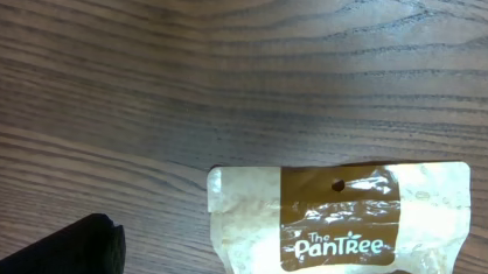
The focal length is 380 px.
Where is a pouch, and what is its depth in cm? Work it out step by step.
Location: (340, 231)
Endpoints: (211, 241), (465, 236)
Size in the image = sqrt((465 - 211)**2 + (241 - 236)**2) = 254 px
True size ~ 15.5 cm
Depth = focal length * true size / size in the image = 380 * 15.5 / 254 = 23.2 cm
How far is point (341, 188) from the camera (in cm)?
22.1
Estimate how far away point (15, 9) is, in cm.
19.8
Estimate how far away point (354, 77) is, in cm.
21.0
